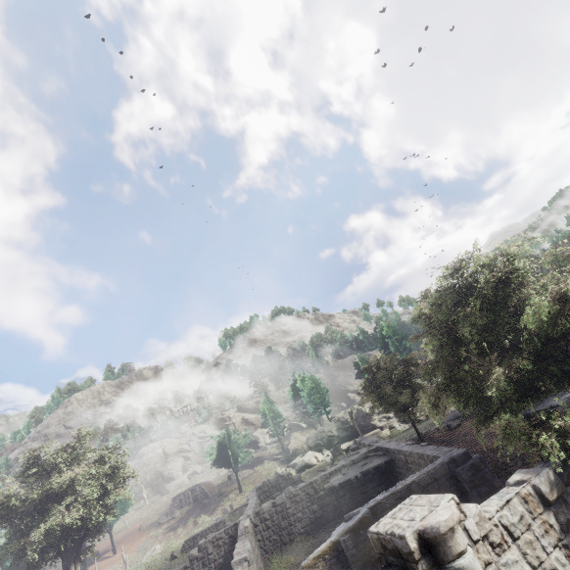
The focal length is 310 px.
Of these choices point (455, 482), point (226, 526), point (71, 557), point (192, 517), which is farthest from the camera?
point (192, 517)

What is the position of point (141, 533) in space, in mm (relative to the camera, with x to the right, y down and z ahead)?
(-21989, 38433, 47160)

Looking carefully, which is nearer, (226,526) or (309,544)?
(309,544)

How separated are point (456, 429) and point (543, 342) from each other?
18993 mm

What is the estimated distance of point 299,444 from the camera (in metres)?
50.2

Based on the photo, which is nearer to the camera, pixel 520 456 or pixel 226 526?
pixel 520 456

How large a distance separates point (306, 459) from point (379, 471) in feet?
81.4

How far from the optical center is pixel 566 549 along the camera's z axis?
18.3 ft

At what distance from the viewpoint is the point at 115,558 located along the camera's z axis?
42248 mm

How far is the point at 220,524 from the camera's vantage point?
83.0 ft

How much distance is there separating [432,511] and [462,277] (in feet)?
28.0

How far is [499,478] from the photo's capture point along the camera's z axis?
15.5 metres

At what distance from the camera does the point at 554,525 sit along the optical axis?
5.75 metres

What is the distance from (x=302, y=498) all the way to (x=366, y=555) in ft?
33.1

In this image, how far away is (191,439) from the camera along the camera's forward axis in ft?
253

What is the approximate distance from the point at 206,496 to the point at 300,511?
125 feet

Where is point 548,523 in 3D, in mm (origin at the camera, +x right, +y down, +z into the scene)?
(5009, 4558, 5748)

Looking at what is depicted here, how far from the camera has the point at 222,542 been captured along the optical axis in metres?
17.8

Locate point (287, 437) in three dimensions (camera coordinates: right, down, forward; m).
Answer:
(0.63, 35.27, 70.54)

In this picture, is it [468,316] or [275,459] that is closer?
[468,316]

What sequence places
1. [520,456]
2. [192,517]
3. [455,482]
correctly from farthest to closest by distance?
[192,517] > [520,456] > [455,482]

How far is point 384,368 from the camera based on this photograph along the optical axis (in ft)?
84.9

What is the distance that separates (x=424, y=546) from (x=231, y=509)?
3475cm
